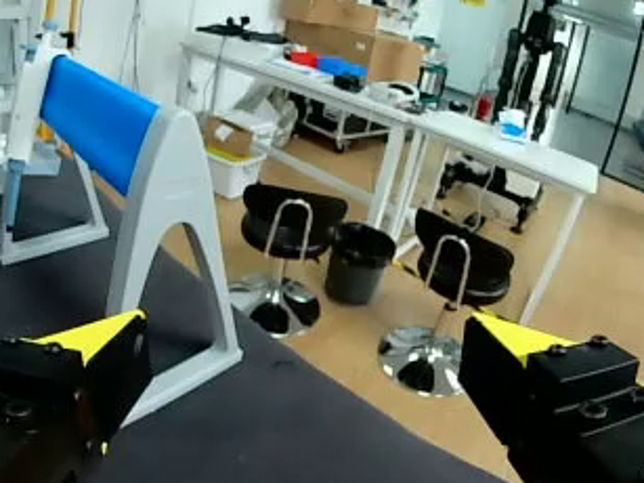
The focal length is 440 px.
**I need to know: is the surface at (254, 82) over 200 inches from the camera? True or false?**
false

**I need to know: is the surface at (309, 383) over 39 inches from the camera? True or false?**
false

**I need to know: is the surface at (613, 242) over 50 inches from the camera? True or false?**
true

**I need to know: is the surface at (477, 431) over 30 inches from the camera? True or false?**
true

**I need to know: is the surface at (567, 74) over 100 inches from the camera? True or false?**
true

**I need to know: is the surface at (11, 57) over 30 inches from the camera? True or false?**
true

